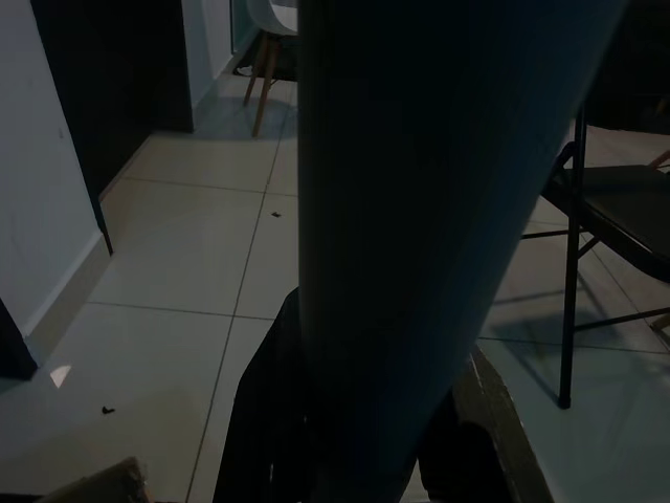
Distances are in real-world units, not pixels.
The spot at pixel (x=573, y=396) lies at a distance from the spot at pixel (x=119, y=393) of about 38.0 inches.
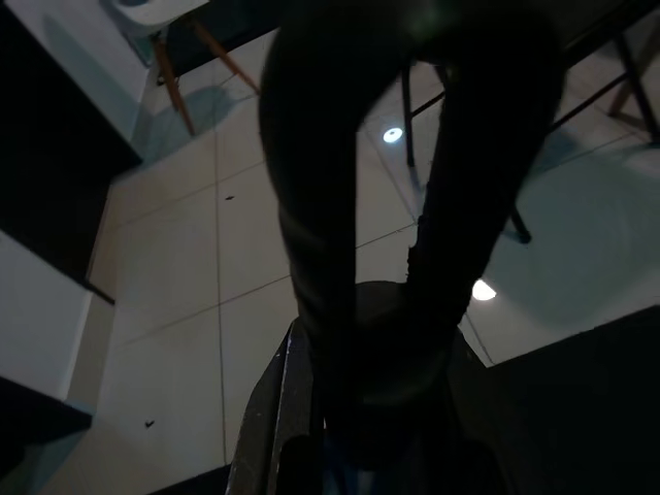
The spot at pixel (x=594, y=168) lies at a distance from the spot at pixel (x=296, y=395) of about 43.5 inches.
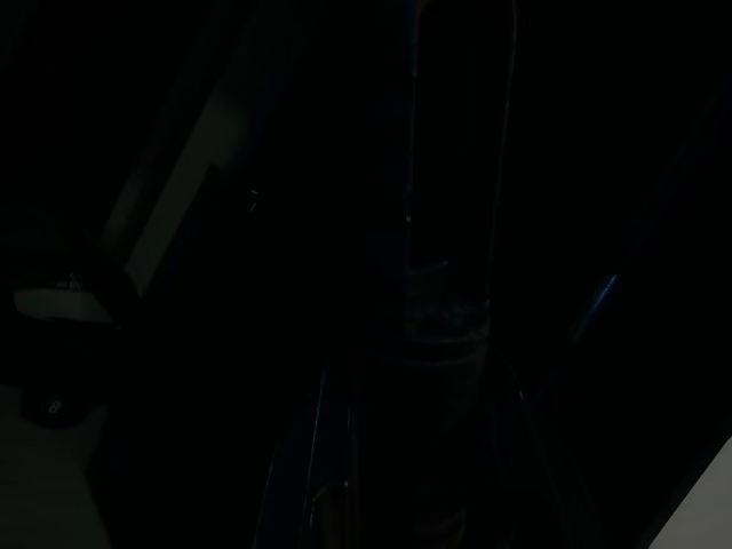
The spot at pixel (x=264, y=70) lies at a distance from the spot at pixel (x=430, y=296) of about 34.2 inches.
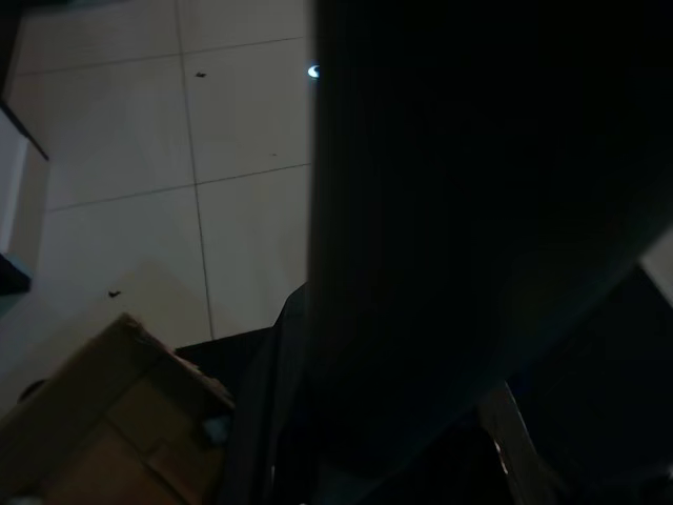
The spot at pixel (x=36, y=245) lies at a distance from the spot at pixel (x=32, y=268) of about 2.3 inches.
